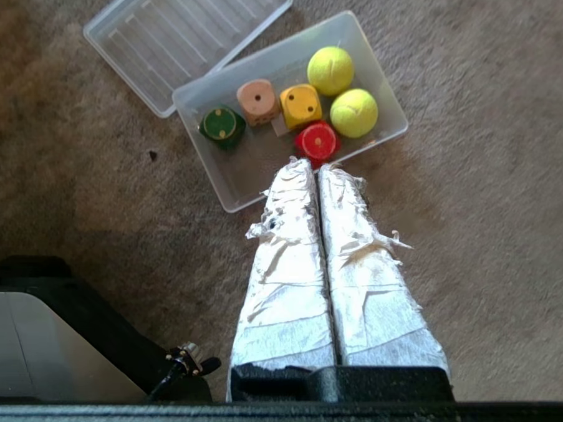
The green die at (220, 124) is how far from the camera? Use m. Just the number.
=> 0.546
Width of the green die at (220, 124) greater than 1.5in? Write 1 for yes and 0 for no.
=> 1
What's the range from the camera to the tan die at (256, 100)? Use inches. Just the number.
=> 21.6
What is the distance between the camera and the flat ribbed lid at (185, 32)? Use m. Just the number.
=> 0.605
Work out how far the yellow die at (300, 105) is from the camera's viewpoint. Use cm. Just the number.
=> 54.7
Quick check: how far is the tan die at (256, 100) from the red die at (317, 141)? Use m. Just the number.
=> 0.101
